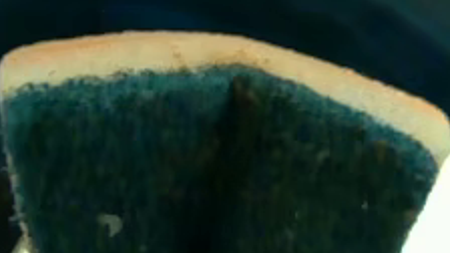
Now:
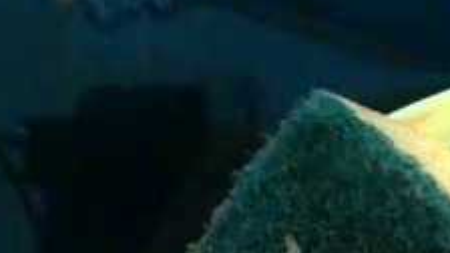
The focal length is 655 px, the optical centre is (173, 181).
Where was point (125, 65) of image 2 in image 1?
out of view
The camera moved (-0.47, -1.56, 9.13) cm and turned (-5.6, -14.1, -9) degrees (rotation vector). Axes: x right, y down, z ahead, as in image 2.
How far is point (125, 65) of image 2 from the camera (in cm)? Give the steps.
In image 1: out of view, so can't triangulate
Depth by eye ≈ 10.4 cm
